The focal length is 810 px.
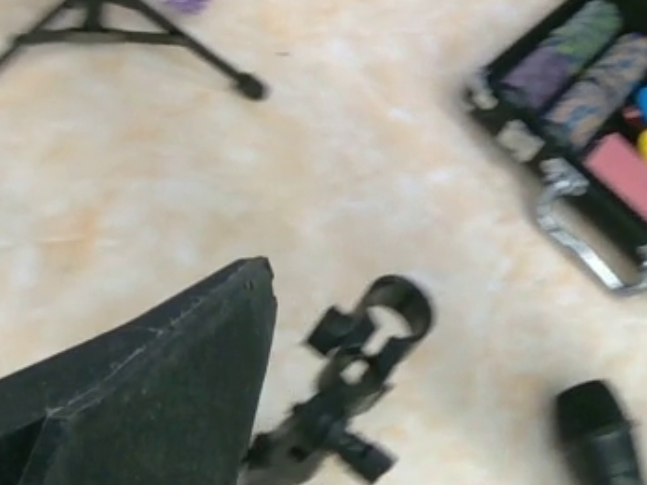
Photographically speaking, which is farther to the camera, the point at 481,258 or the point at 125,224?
the point at 481,258

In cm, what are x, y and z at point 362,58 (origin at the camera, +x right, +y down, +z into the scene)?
(3.1, -14.2, 62.1)

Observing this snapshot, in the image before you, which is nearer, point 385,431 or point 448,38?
point 385,431

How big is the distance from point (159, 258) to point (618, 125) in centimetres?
38.6

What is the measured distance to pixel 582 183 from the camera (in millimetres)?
575

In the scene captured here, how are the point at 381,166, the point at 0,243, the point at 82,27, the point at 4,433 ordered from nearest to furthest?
the point at 4,433
the point at 0,243
the point at 82,27
the point at 381,166

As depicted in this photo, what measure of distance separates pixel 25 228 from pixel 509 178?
1.081ft

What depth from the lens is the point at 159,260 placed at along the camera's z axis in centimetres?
49.2

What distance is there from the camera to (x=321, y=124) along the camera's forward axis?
57.7cm

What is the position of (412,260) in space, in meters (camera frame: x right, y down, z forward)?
(0.061, 0.012, 0.542)

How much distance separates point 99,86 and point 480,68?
0.873 feet

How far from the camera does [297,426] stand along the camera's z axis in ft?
0.887

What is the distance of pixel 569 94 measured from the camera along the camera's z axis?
610 mm

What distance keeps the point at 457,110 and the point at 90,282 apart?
300 mm

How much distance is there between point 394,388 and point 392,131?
0.645 feet

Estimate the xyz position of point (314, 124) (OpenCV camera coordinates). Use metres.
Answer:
(-0.005, -0.084, 0.574)

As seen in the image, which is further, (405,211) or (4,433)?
(405,211)

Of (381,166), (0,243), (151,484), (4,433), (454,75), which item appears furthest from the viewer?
(454,75)

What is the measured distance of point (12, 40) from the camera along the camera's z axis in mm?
536

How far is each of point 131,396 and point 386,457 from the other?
184mm

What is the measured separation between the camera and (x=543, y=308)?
1.817ft

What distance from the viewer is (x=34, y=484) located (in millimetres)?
81

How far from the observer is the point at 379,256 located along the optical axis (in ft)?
1.763
